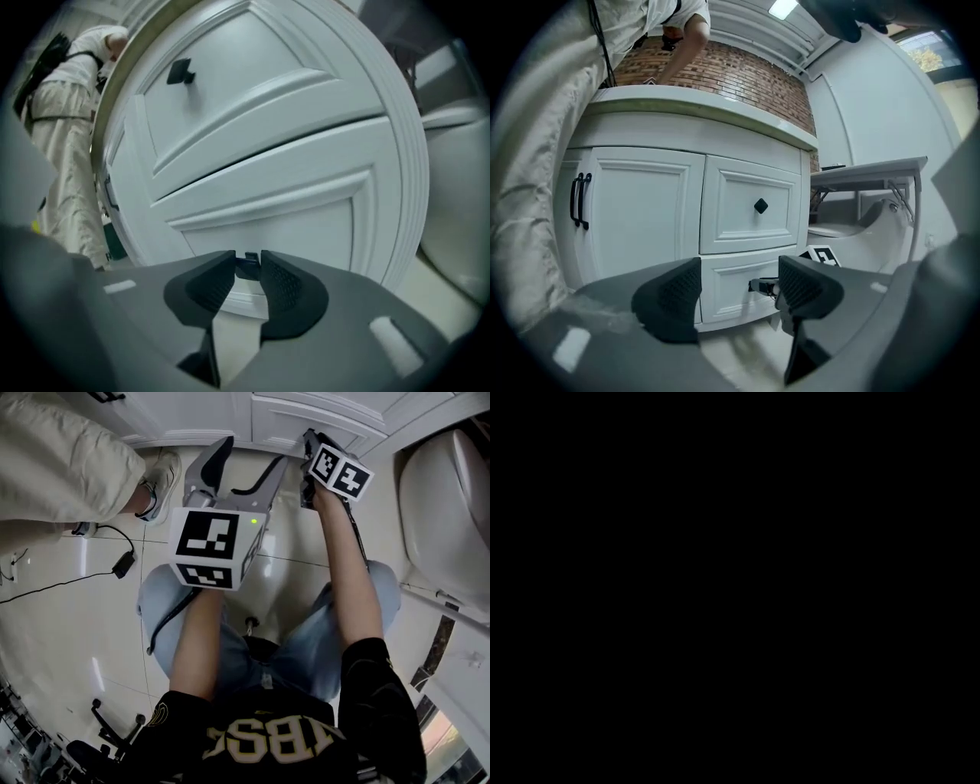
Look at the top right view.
(1) Less than 14 inches between the lens and pixel <655, 173>?
Solution: Yes
(2) How do pixel <760, 186> and pixel <701, 192> compare, which is closer to the camera?
Solution: pixel <701, 192>
(3) Depth to the cabinet at pixel <740, 287>, please. Report lengths in inches.
Solution: 10.0
(4) Please compute the straight-line distance between the cabinet at pixel <740, 287> and the black knob at pixel <761, 204>. Report lengths in inches.
Solution: 8.8
(5) between pixel <761, 165> and pixel <709, 126> which is further from camera
Solution: pixel <761, 165>
(6) Tell me how far into the scene the black knob at pixel <761, 204> sits, measured from the camera. Report lengths in inches.
Solution: 10.3
(7) what is distance of pixel <777, 221> to the camera
Report lengths in inches.
Solution: 11.7
